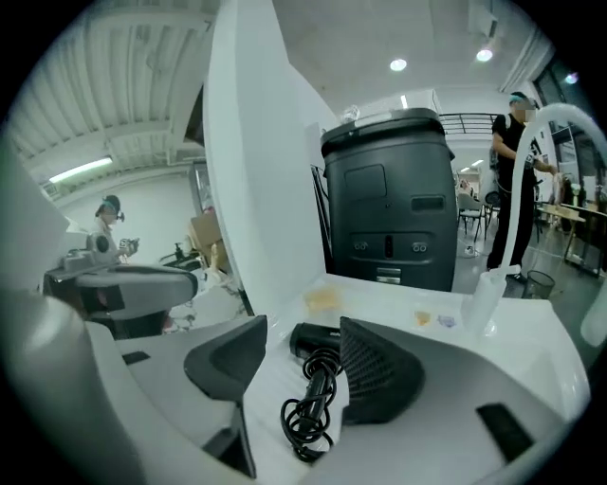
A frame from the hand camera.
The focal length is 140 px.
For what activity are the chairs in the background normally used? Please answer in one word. Sitting
How far away does the hair dryer at (316, 340) sit from the point where this was shot in inches? A rough figure will do. 9
please estimate depth for the spot at pixel (266, 151)
[inches] A rough figure will do. 12
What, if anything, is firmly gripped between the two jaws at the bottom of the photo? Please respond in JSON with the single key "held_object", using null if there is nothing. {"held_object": null}
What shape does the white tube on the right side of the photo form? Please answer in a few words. A curved arch
If I'm looking through this camera, how far away is the spot at pixel (252, 189) in inches? A rough figure will do. 12
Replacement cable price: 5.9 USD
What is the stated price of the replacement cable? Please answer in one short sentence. The replacement cable costs 5.9 USD.
Has the tall white panel at (262, 180) got more than 8 inches of space between it and the camera? Return a boolean. true
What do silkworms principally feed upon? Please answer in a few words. Mulberry leaves
